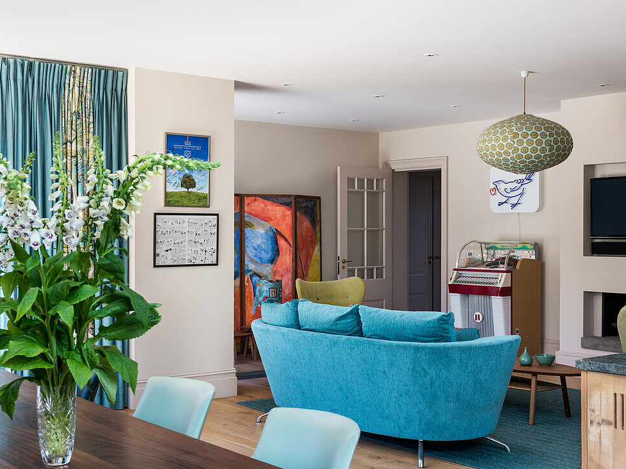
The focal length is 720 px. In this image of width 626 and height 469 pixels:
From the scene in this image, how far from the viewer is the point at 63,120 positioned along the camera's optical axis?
211 inches

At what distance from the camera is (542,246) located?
7563 millimetres

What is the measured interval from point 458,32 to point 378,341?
6.40 feet

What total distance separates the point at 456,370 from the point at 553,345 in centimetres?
391

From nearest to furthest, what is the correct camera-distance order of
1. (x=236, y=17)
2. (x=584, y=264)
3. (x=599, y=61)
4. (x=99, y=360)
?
(x=99, y=360)
(x=236, y=17)
(x=599, y=61)
(x=584, y=264)

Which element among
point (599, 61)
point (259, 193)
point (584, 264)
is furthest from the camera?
point (259, 193)

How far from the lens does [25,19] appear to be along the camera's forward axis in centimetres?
425

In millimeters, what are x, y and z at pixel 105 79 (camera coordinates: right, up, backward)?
(-1594, 1195, -5530)

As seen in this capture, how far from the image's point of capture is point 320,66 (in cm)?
532

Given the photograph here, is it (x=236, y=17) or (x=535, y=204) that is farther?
(x=535, y=204)

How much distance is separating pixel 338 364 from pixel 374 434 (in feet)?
2.49

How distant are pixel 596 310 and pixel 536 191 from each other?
149cm

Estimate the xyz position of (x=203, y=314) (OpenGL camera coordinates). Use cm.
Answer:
(-88, -64, -577)

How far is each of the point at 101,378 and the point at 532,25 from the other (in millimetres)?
3475

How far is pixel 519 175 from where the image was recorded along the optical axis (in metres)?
7.65

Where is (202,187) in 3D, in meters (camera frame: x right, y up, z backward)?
(-0.88, 0.38, -5.73)

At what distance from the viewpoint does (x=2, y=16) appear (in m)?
4.18

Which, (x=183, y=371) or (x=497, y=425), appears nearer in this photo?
(x=497, y=425)

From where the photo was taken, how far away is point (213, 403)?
552cm

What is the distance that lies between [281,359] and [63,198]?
122 inches

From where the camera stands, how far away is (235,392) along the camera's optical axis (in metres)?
5.91

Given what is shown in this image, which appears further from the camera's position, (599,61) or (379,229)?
(379,229)

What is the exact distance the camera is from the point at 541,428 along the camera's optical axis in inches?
189
